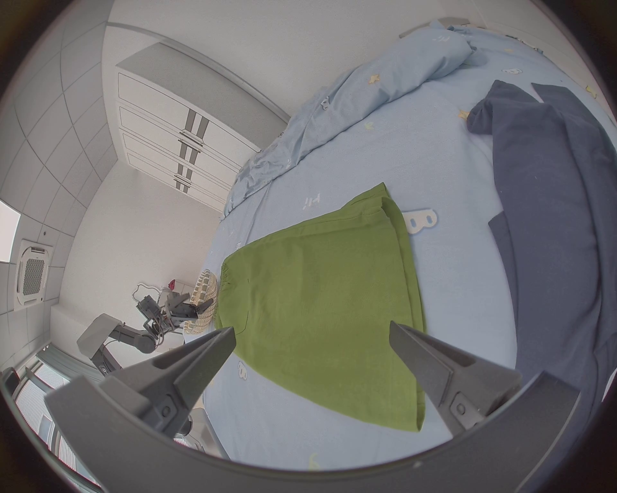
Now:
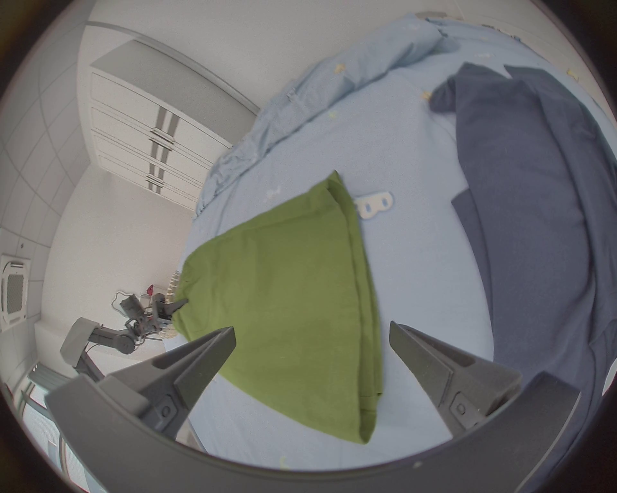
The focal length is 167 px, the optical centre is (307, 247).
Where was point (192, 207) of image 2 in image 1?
[219, 208]
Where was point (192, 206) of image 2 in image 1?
[220, 207]
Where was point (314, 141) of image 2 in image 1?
[353, 152]
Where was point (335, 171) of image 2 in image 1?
[382, 185]
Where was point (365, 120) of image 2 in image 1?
[405, 135]
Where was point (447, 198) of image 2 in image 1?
[484, 219]
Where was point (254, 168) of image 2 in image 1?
[288, 174]
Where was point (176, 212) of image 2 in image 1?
[202, 212]
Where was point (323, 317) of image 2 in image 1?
[372, 323]
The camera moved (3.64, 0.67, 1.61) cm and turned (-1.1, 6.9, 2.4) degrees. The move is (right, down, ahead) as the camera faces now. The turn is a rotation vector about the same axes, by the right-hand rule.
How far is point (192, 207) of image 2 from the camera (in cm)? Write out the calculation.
Match in image 1: (219, 208)
Lens distortion: too large to triangulate
Depth ≈ 207.5 cm
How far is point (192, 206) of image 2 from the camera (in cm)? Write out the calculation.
Match in image 1: (220, 207)
Lens distortion: too large to triangulate
Depth ≈ 204.3 cm
